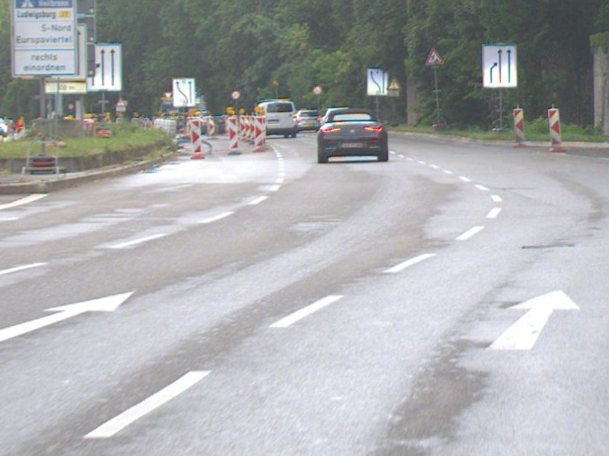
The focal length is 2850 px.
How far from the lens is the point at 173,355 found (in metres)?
15.8

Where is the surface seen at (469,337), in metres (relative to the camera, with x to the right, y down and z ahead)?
(0.98, 0.65, 16.87)

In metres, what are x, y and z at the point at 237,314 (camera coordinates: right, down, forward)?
(-0.44, 0.56, 18.65)

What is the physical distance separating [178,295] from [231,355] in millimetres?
4703

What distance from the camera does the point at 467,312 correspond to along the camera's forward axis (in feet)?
61.0

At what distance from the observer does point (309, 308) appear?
19384 mm

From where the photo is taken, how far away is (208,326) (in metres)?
18.0

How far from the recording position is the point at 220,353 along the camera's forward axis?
15.9 m

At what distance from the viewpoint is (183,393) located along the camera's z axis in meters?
13.9

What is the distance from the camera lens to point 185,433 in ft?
39.8

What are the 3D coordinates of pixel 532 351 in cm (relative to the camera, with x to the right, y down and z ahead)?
(127, 69, 1592)

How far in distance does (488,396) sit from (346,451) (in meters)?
1.89

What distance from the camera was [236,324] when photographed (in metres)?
18.0

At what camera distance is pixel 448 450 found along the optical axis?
1159 cm
